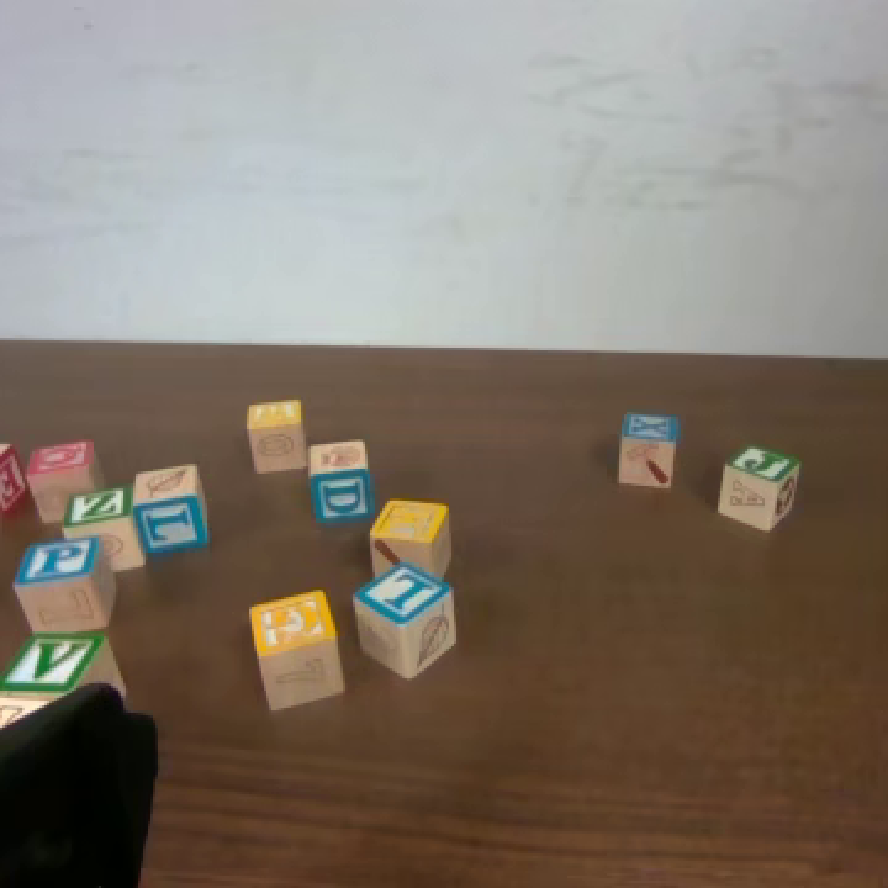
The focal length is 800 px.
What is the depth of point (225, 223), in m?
0.606
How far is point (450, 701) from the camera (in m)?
0.325
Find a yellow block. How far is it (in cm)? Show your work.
Pixel: (289, 620)
Edges: (252, 633), (328, 613)
Apparent size = sqrt((328 - 252)^2 + (633 - 613)^2) = 79 px
Real size ≈ 3.0 cm
Depth = focal length * real size / apparent size = 800 * 3.0 / 79 = 30.4 cm
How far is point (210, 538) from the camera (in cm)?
42.1
